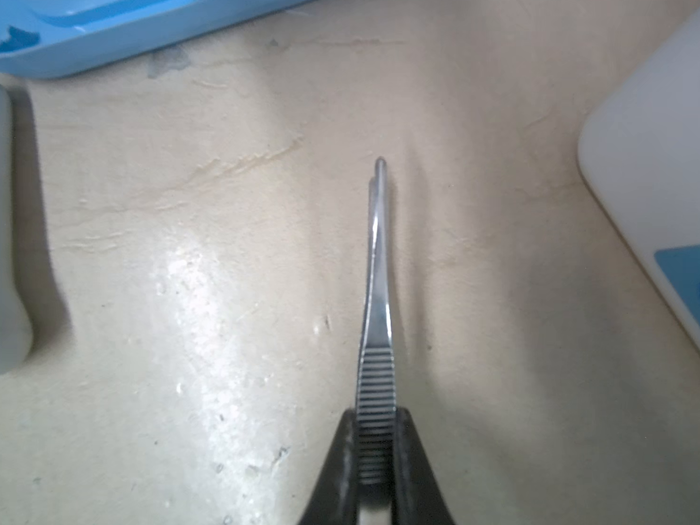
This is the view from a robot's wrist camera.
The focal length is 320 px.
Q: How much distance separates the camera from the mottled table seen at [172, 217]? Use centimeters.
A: 12.3
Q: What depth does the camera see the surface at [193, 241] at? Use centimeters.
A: 12.2
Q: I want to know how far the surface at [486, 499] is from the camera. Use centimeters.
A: 10.8
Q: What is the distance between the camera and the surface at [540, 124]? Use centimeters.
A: 12.0
